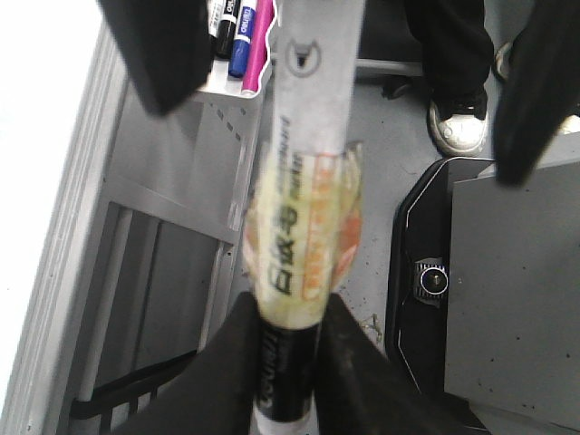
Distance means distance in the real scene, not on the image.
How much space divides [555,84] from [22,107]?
0.730 feet

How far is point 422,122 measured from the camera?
106.1 centimetres

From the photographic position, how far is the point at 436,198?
901 mm

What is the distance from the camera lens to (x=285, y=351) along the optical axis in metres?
0.10

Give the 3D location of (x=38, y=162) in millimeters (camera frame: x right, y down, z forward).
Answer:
(-120, -18, 215)

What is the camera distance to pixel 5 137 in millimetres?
207

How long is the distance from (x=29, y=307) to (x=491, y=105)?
3.454ft

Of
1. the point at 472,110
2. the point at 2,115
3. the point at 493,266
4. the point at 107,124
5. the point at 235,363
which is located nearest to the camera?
the point at 235,363

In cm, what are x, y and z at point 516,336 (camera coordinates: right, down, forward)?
(29.6, 18.1, 59.3)

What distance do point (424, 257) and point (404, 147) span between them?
300mm

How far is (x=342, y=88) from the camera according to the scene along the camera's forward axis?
8.3 cm

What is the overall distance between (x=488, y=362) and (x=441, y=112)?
0.56m

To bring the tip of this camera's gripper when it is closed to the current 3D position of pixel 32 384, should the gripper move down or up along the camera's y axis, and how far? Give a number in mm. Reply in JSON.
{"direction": "down", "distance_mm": 52}

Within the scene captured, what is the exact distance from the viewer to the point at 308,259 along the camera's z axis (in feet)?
0.31

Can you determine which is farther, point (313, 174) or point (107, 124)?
point (107, 124)

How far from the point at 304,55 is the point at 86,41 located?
0.20 m

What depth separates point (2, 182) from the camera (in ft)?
0.67

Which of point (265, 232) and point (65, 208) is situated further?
point (65, 208)

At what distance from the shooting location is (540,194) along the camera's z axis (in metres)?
0.59

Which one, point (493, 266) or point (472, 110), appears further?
point (472, 110)

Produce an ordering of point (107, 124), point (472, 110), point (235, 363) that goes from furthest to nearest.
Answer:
point (472, 110), point (107, 124), point (235, 363)

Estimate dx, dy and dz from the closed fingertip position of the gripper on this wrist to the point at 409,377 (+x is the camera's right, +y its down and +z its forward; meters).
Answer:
(0.226, 0.305, 0.739)

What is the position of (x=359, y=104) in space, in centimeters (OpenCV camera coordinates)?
(16.7, -23.1, 109.0)

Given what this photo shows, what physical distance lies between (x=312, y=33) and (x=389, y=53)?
1.05 meters

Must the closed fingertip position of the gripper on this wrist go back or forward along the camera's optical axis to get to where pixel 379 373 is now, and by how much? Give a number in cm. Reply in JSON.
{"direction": "back", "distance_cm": 3.8}

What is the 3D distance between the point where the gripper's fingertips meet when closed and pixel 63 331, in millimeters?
151

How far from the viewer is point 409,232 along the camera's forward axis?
0.91m
